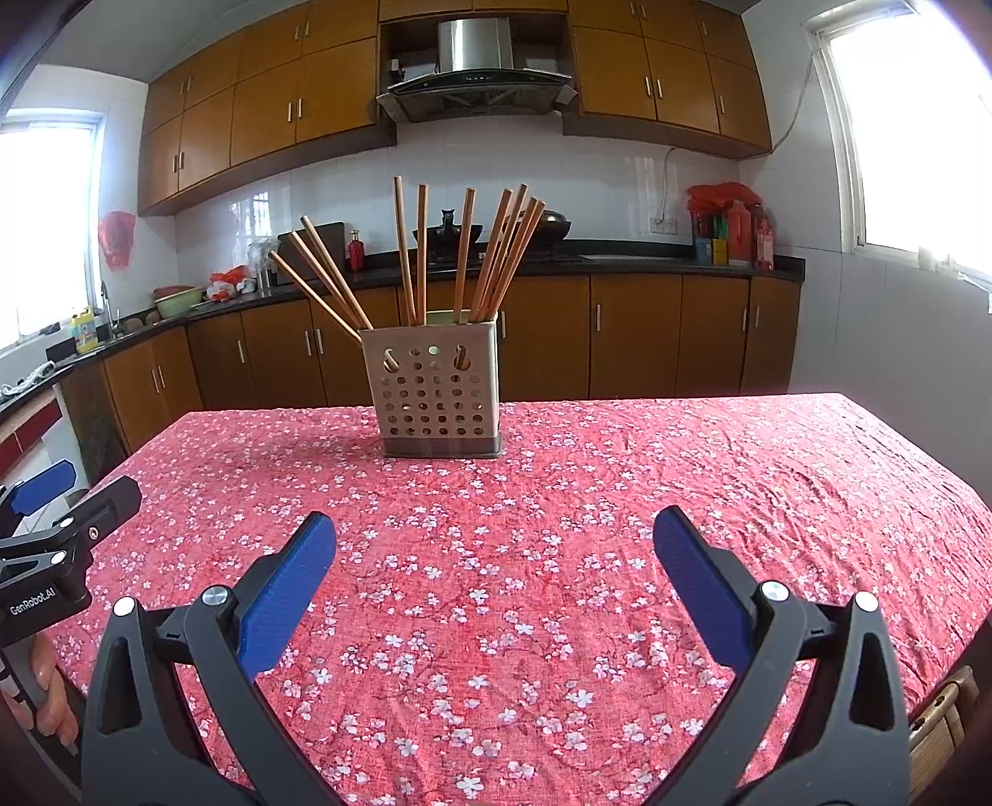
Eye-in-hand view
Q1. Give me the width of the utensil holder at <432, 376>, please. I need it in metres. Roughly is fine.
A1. Close to 0.13 metres.

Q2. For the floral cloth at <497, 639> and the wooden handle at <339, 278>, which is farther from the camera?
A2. My answer is the wooden handle.

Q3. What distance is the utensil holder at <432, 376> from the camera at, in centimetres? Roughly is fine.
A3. Its depth is about 36 centimetres.

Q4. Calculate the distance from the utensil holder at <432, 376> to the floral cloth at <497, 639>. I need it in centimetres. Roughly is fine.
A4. I get 24 centimetres.

